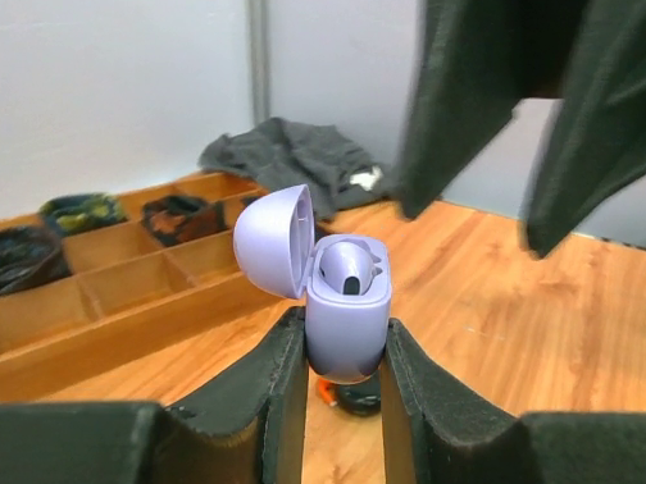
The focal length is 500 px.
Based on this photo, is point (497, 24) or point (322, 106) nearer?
point (497, 24)

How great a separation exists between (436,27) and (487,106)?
3.4 cm

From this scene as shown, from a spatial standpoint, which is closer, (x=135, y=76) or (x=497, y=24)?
(x=497, y=24)

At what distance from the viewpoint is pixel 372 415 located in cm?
38.7

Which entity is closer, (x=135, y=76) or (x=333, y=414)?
(x=333, y=414)

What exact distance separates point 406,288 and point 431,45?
0.437 metres

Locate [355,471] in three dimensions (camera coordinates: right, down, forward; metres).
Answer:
(0.023, 0.162, 0.344)

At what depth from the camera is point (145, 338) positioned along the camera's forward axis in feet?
1.450

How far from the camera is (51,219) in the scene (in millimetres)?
543

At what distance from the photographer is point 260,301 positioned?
51.1 centimetres

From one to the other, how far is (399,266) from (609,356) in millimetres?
242

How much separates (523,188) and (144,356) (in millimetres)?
617

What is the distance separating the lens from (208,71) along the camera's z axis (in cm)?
86.8

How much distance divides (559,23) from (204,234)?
17.55 inches

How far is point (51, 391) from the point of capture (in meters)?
0.407

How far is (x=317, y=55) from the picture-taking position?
0.896 metres

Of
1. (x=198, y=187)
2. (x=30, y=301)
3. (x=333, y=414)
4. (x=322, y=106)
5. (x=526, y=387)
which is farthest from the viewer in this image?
(x=322, y=106)

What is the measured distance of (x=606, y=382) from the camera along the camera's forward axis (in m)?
0.424

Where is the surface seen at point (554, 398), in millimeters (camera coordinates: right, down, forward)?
(195, 132, 406)

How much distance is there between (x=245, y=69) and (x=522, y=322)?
2.271 ft

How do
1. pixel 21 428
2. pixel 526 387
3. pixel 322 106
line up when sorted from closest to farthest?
pixel 21 428 < pixel 526 387 < pixel 322 106

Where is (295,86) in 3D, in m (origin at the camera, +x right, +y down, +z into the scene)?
(-0.050, -0.288, 0.944)

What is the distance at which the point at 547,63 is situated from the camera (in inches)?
6.52
